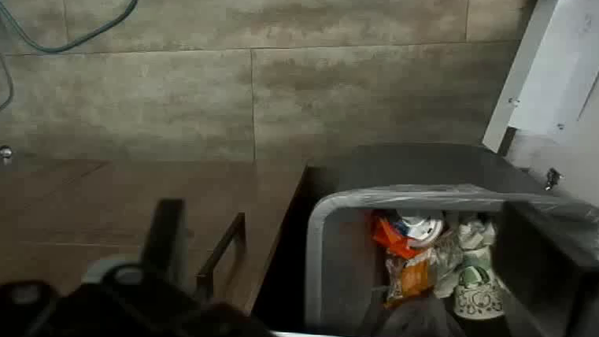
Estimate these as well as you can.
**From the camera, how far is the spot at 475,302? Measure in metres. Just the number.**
1.002

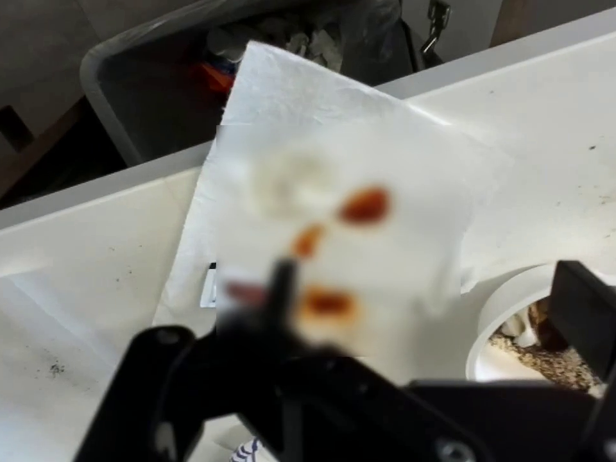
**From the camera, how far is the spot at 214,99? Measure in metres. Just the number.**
0.782

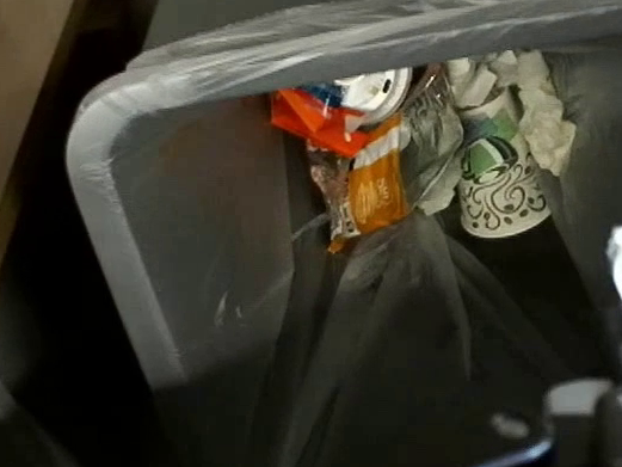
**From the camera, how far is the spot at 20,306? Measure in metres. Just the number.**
0.582

